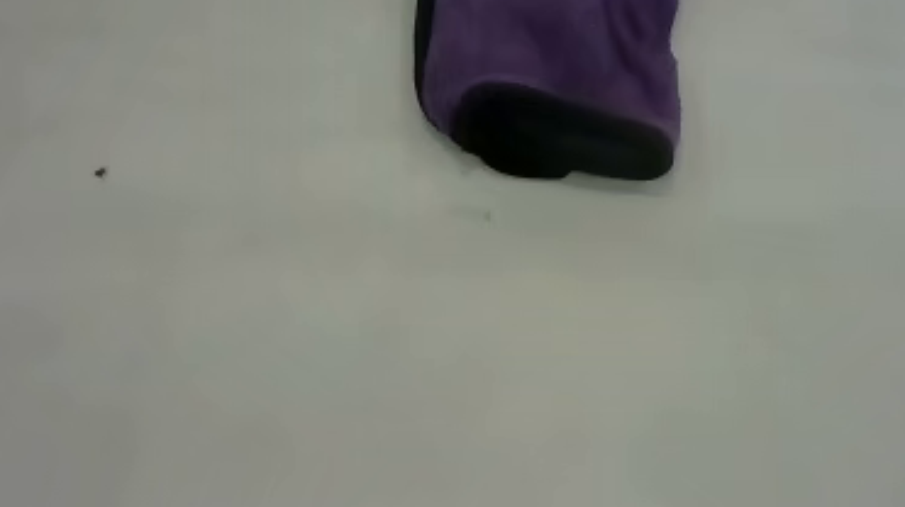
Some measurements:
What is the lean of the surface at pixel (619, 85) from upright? 71 deg
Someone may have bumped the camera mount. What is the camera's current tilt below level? 58 deg
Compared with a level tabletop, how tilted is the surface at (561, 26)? 9 deg
